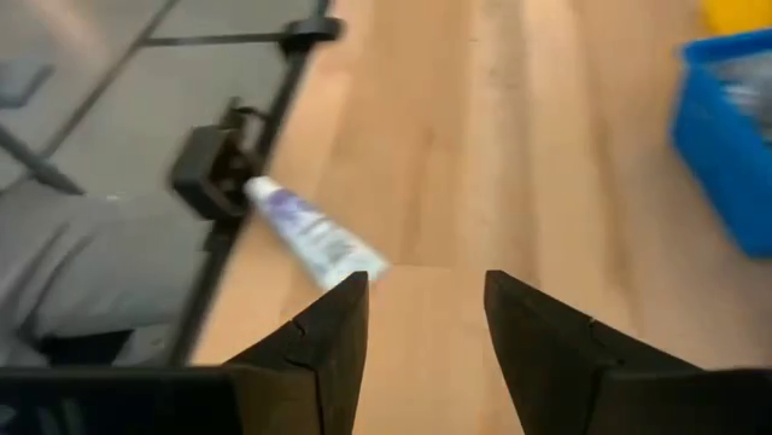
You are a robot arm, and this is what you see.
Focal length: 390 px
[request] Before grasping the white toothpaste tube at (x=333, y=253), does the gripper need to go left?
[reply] Yes.
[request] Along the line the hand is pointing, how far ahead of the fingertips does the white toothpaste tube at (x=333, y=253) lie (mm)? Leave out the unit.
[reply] 107
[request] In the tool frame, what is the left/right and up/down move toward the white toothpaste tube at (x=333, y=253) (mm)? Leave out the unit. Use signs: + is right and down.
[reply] (-42, 40)
